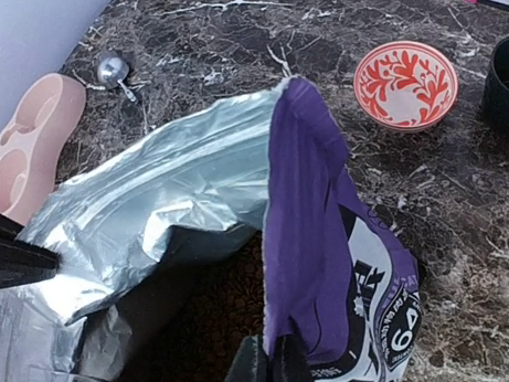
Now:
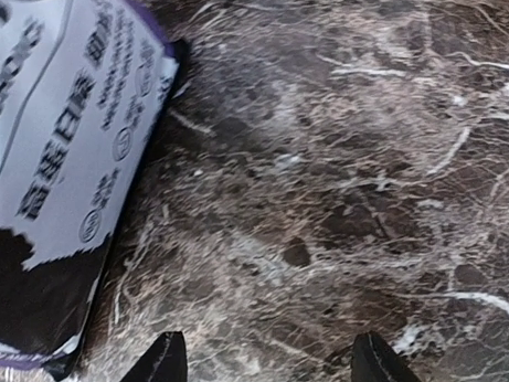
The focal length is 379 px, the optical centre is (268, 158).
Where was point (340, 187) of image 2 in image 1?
[472, 329]
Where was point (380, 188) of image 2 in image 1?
[492, 335]
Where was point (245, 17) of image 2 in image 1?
[447, 189]
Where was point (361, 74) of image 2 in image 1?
[507, 260]
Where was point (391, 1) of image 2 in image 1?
out of view
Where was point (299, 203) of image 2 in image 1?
[447, 332]
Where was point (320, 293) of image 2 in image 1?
out of view
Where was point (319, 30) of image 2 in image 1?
[492, 217]
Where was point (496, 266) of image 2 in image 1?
out of view
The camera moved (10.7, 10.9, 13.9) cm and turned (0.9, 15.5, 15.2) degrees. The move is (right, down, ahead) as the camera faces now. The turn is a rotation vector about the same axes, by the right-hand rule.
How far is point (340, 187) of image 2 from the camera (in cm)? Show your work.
Same point in image 1: (472, 329)
Lens distortion: too large to triangulate
Depth by eye ≈ 21.5 cm
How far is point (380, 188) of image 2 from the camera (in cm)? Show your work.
Same point in image 1: (492, 335)
Lens distortion: too large to triangulate
Depth by eye ≈ 21.1 cm
